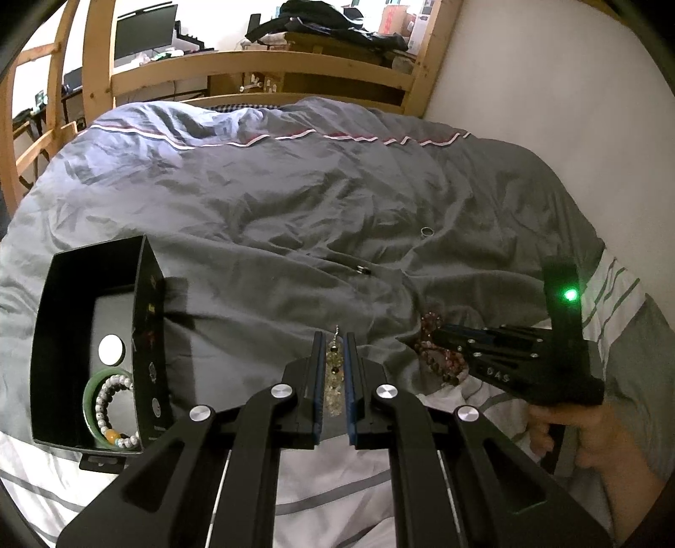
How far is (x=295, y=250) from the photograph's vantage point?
0.298 meters

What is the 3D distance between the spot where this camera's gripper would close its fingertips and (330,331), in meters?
0.113

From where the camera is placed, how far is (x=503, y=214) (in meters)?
0.454

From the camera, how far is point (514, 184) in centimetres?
47.5

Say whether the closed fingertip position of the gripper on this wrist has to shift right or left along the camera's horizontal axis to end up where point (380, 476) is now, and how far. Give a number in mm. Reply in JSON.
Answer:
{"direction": "right", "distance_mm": 35}

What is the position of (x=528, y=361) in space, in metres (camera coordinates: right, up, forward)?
(0.148, -0.061, 0.152)

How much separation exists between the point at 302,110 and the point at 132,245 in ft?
1.623

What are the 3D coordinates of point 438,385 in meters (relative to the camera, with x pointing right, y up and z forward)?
(0.100, -0.102, 0.225)

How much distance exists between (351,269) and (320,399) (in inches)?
8.77

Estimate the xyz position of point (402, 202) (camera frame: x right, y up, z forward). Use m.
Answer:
(0.102, 0.118, 0.373)

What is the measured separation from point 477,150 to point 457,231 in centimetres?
38.4

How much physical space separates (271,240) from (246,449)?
0.252 m

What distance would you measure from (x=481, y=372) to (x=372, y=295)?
146 millimetres

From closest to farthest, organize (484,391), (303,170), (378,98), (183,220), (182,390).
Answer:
(182,390) < (484,391) < (183,220) < (303,170) < (378,98)

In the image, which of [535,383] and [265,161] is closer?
[535,383]

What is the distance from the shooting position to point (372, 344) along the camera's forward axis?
9.66 inches

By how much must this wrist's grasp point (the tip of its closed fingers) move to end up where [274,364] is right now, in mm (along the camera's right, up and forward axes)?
(-52, -37, 82)

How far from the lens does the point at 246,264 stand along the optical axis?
245 millimetres

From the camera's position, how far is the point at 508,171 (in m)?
0.487

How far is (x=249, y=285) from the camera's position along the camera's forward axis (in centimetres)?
24.2

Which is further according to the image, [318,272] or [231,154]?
[231,154]

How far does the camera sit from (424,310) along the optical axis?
0.890 ft

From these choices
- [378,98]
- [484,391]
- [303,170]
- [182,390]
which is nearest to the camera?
[182,390]

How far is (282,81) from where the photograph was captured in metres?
0.670

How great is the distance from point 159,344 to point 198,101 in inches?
27.87

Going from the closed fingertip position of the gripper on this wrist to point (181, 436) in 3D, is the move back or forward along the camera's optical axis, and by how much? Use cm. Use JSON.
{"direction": "back", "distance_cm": 7.8}

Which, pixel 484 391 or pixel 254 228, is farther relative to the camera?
pixel 254 228
